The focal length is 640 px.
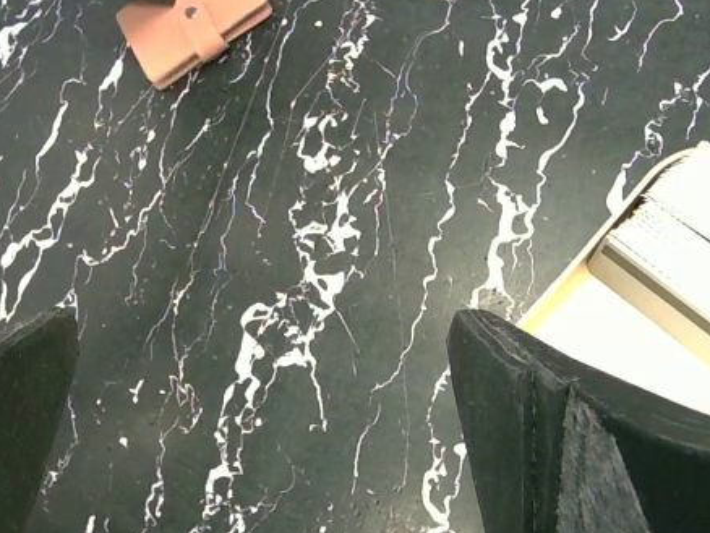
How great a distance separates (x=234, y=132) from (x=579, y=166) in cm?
22.5

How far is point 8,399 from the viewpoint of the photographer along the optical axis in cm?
10.5

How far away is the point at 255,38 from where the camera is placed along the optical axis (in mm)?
451

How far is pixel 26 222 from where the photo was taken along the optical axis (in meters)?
0.474

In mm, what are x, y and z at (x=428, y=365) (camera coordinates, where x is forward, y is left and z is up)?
(377, -42, -57)

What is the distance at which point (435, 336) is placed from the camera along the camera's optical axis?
379 mm

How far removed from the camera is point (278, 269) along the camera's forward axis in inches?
16.22

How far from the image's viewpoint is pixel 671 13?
380mm

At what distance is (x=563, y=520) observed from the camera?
95mm

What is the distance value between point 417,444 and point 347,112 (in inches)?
8.39

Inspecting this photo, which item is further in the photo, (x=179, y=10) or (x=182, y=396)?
(x=179, y=10)

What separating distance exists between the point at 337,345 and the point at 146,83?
0.822ft

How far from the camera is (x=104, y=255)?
1.472 feet

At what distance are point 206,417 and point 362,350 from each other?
11.1cm

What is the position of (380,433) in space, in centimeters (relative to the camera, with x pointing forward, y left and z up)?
(37.6, -1.4, -9.7)

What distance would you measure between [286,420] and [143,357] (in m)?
0.112

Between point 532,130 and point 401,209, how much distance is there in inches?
3.56

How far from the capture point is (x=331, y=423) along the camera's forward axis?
1.262ft

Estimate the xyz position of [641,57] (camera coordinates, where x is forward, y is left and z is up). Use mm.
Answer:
(380, -165, 121)

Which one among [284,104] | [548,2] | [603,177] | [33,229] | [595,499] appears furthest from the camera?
[33,229]

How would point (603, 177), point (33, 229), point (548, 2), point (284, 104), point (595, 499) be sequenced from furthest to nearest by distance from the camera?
1. point (33, 229)
2. point (284, 104)
3. point (548, 2)
4. point (603, 177)
5. point (595, 499)

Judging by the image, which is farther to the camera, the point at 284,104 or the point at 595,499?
the point at 284,104

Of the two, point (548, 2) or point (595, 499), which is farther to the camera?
point (548, 2)
